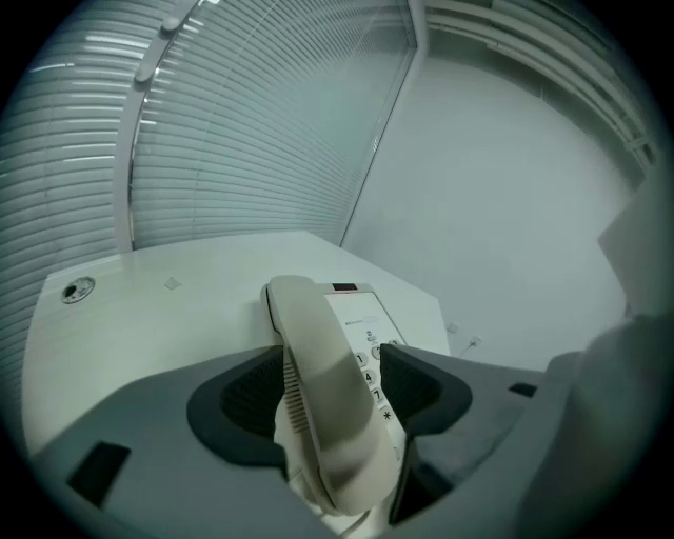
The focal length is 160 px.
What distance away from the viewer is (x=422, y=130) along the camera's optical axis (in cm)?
79.8

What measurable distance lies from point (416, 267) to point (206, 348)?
1.214 m

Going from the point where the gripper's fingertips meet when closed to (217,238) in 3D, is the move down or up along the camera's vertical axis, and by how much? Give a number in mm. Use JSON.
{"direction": "up", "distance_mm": 133}

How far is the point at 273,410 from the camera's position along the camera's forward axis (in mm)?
72

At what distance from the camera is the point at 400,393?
0.226 feet

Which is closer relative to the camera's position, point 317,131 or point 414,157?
point 317,131

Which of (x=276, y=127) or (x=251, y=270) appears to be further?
(x=276, y=127)

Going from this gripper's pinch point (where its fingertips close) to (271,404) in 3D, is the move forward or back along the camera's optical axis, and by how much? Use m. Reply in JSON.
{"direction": "back", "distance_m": 0.039}

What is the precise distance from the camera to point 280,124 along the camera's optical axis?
0.366 m

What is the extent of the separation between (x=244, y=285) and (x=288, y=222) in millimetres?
432

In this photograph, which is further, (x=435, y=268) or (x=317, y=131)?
(x=435, y=268)

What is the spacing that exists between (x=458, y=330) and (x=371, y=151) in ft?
5.280

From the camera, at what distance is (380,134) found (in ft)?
2.786

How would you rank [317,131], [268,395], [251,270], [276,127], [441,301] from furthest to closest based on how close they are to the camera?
1. [441,301]
2. [317,131]
3. [276,127]
4. [251,270]
5. [268,395]

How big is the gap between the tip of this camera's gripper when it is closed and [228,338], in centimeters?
16.2

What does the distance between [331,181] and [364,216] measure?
0.411m

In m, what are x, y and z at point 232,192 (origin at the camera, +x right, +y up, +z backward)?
(-0.301, 0.211, -0.370)

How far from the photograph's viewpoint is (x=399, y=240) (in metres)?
1.079

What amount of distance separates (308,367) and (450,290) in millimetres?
1344

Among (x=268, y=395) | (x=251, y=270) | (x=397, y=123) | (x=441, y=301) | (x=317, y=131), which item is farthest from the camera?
(x=441, y=301)

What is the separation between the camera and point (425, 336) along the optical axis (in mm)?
298

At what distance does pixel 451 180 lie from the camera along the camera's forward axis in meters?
0.864

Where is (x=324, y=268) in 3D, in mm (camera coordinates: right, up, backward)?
(-41, -4, -428)

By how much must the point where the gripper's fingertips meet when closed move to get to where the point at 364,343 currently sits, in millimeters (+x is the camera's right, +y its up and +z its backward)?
(18, -27, -47)

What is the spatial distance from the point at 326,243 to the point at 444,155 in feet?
3.349

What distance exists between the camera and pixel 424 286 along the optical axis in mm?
1143

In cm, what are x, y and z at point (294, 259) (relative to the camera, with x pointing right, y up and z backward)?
(-12.3, 2.2, -41.9)
